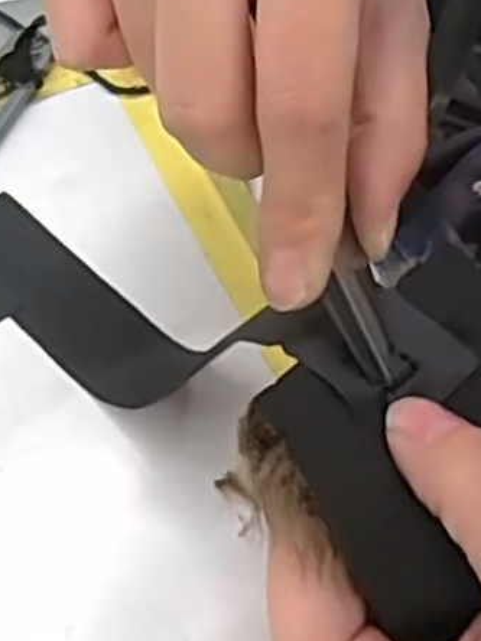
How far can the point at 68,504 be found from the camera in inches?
10.42

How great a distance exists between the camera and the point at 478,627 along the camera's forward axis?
0.601ft

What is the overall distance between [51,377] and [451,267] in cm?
12.5

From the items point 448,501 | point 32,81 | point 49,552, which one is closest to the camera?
point 448,501

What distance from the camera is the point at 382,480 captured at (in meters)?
0.188

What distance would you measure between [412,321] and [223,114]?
62 mm

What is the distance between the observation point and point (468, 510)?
0.175 m

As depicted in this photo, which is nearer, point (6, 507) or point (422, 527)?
point (422, 527)

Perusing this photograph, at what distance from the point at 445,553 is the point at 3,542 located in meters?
0.125

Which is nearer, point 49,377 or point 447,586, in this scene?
point 447,586

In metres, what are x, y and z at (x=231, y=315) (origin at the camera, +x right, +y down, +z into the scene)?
(-0.003, -0.002, 0.294)

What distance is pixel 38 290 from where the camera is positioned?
0.294m

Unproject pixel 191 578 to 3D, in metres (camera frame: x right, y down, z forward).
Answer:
(-0.013, 0.067, 0.259)

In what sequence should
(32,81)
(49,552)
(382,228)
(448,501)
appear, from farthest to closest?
(32,81) > (49,552) > (382,228) > (448,501)

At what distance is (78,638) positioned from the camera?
0.819 feet

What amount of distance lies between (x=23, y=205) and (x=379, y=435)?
0.165 meters

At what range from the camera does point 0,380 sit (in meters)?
0.280

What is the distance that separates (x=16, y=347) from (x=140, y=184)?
0.231 ft

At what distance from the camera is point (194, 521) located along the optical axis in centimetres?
26.6

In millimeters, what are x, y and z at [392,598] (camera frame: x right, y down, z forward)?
(28, 51, 185)

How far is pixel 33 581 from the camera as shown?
10.03 inches

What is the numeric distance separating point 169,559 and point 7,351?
7.7 cm

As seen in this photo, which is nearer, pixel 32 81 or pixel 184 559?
pixel 184 559
